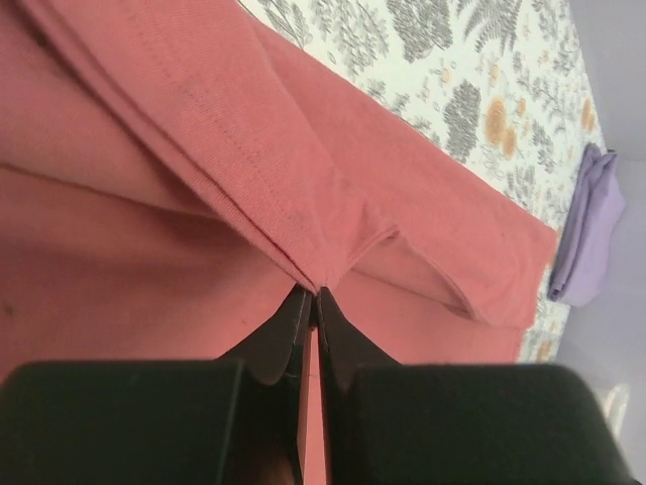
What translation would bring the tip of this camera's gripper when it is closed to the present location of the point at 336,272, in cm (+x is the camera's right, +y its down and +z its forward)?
(1.2, -0.5, 5.6)

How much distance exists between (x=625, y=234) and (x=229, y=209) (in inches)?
32.28

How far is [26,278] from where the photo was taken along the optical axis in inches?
5.07

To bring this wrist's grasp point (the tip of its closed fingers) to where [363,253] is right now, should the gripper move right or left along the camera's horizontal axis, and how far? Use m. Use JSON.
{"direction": "right", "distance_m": 0.029}

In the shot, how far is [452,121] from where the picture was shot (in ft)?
0.949

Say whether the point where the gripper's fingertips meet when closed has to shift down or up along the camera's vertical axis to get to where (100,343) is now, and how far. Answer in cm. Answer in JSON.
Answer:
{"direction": "down", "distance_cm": 1.8}

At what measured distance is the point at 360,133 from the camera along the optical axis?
0.713 feet

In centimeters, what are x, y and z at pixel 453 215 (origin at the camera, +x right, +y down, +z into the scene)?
(11.0, -2.4, 31.4)

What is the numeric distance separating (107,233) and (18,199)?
29 mm

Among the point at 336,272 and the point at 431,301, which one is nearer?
the point at 336,272

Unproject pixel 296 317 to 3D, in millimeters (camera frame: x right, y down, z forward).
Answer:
(-5, 19, 107)

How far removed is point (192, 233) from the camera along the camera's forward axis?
167 mm

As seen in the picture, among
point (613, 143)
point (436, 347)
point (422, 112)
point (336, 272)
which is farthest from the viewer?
point (613, 143)

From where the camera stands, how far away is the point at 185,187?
0.500 feet

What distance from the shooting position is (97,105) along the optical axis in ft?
0.415

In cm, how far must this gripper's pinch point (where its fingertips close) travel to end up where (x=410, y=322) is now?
17.9

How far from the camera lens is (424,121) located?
26.3cm

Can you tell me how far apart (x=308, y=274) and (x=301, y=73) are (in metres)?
0.093

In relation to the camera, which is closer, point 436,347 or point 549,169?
point 436,347

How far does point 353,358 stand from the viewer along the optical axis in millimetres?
80

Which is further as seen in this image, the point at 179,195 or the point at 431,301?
the point at 431,301

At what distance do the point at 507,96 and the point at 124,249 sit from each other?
341 mm

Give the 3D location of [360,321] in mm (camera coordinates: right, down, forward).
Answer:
(30, 49, 259)

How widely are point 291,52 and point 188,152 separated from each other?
70 mm

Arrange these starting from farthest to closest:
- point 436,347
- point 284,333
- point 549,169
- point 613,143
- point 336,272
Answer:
point 613,143, point 549,169, point 436,347, point 336,272, point 284,333

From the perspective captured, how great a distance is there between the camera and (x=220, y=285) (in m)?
0.179

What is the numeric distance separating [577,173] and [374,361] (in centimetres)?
61.7
